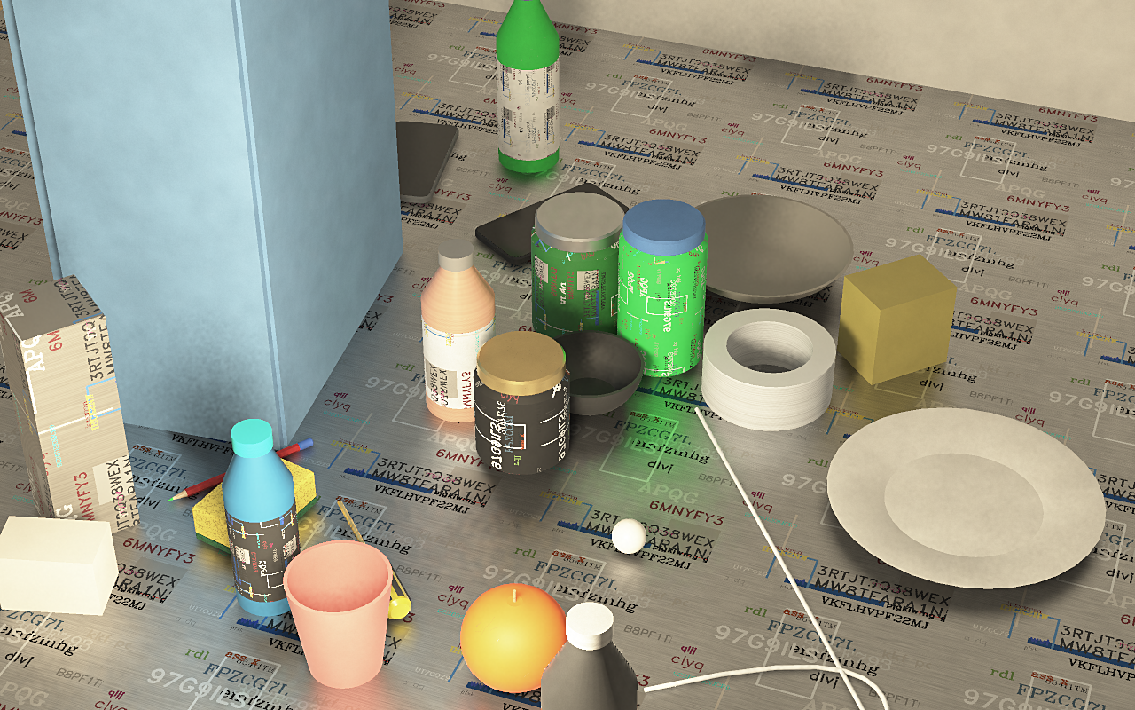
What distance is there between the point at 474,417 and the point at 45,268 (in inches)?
20.08

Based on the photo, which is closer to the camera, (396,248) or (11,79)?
(396,248)

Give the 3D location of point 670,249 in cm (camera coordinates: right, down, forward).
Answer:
(8.8, -9.0, 169.1)

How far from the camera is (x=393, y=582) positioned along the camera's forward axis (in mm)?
1530

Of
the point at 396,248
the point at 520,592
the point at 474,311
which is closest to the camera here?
the point at 520,592

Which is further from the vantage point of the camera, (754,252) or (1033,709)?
(754,252)

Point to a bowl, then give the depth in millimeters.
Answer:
[772,248], 1935 millimeters

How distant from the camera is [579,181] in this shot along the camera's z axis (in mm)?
2042

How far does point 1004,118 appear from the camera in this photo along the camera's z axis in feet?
7.042

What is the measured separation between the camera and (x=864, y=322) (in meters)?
1.750

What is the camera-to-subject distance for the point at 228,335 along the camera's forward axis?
1.632 metres

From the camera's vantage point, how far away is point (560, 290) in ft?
5.794

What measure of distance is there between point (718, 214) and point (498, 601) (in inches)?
24.87

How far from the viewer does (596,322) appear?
1.786 meters

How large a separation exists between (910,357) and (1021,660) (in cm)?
35.9

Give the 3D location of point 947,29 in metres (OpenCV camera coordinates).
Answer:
(0.414, -0.354, 2.156)

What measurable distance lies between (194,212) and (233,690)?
376 millimetres

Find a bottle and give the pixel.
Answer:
(455, 330)

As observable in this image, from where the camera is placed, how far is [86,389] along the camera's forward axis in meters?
1.519
